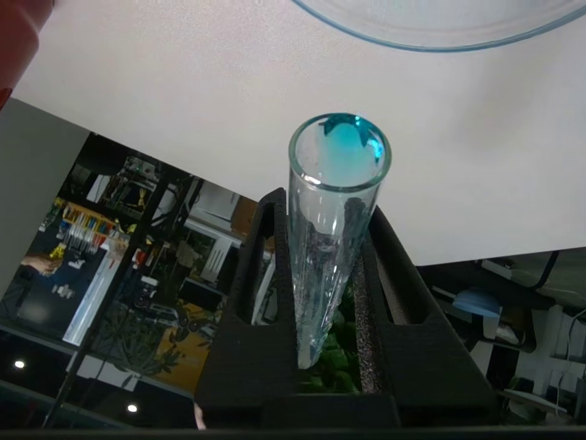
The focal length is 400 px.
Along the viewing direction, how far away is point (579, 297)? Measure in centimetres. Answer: Approximately 252.9 centimetres.
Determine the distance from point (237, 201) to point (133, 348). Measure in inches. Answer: Approximately 77.1 inches.
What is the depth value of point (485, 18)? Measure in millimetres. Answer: Approximately 94 millimetres.
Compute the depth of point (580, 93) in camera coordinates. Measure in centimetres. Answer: Approximately 14.8 centimetres.
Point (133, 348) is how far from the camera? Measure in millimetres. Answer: Approximately 3716 millimetres.
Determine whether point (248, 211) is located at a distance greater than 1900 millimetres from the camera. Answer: Yep.
